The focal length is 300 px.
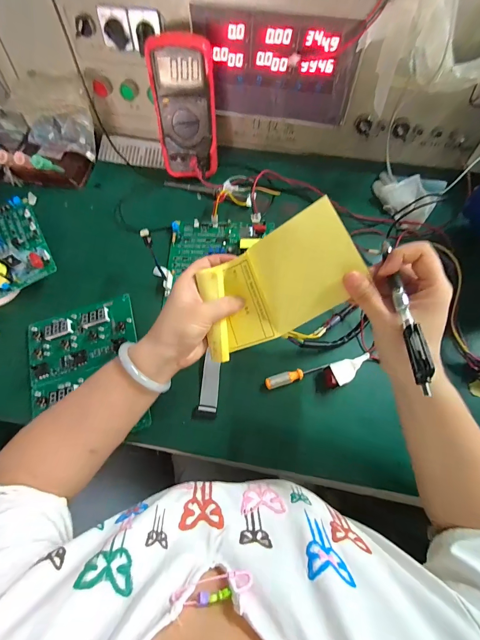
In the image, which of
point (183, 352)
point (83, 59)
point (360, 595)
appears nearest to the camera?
point (360, 595)

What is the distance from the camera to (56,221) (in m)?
0.53

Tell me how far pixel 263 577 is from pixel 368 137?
61.5cm

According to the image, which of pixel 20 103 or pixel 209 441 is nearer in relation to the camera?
pixel 209 441

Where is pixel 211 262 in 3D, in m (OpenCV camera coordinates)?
(-0.032, -0.065, 0.342)

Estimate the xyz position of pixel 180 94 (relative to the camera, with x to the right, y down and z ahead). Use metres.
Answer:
(-0.093, -0.356, 0.478)

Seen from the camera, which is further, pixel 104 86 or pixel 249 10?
pixel 104 86

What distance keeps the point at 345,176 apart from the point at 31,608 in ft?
2.54

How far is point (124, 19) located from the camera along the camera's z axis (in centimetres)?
45.5

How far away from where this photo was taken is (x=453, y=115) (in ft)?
1.53

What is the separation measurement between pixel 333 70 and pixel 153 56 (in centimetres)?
26.7

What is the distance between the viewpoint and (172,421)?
0.42 metres

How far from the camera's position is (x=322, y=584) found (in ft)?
0.73

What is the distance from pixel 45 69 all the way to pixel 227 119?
35.0cm

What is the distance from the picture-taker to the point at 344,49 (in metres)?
0.43

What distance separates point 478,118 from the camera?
1.491 ft

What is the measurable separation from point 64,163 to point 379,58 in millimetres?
558

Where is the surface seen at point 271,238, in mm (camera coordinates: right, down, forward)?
(30, -78, 290)

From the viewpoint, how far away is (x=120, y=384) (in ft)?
0.98

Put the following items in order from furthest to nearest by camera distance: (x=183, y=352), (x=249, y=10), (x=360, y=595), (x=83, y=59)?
1. (x=83, y=59)
2. (x=249, y=10)
3. (x=183, y=352)
4. (x=360, y=595)

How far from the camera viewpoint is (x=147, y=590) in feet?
0.71

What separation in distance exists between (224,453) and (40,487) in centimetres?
22.2

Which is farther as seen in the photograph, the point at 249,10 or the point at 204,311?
the point at 249,10
